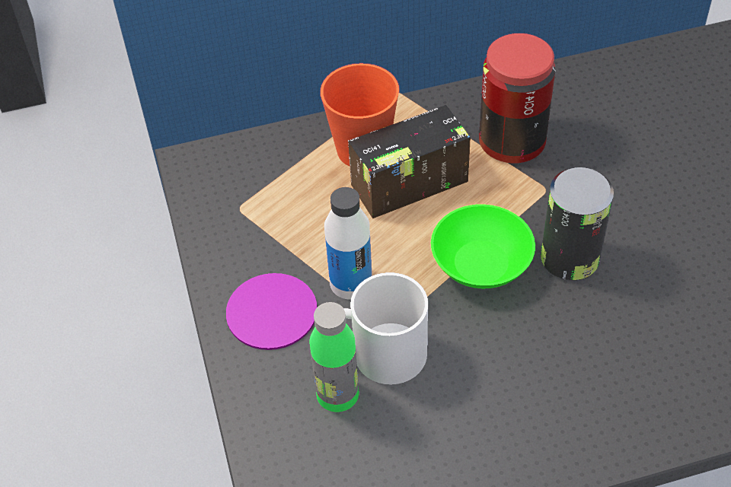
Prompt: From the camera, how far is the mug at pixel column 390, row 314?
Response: about 121 cm

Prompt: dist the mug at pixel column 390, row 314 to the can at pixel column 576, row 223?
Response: about 22 cm

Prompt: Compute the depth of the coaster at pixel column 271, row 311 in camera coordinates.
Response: about 124 cm

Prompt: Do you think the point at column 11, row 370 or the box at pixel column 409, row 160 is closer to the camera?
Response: the box at pixel column 409, row 160

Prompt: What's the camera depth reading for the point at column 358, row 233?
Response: about 117 cm

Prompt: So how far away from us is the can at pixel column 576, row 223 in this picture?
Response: about 118 cm

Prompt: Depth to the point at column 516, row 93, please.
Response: about 127 cm

